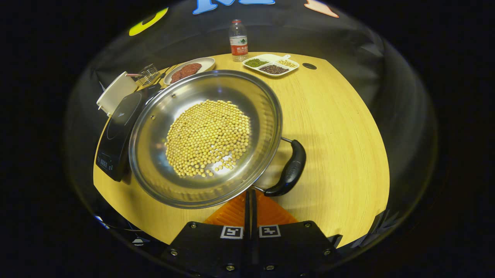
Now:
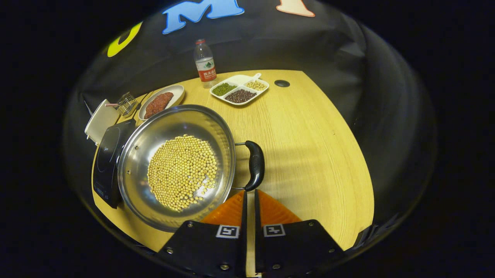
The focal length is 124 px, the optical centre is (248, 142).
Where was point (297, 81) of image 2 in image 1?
[323, 67]
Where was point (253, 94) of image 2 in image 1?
[285, 70]
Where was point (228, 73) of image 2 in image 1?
[257, 52]
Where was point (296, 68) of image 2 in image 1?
[321, 57]
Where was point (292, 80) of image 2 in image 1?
[318, 65]
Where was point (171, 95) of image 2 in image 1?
[199, 65]
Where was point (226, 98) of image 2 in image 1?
[260, 69]
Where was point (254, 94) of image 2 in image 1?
[286, 69]
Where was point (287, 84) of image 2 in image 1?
[314, 67]
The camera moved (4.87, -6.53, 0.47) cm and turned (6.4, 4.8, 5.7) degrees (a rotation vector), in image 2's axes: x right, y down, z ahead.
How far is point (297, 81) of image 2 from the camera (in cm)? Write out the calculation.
In image 1: (323, 67)
Lens distortion: too large to triangulate
Depth by eye ≈ 39.1 cm
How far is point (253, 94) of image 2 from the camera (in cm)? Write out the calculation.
In image 1: (285, 70)
Lens distortion: too large to triangulate
Depth by eye ≈ 33.0 cm
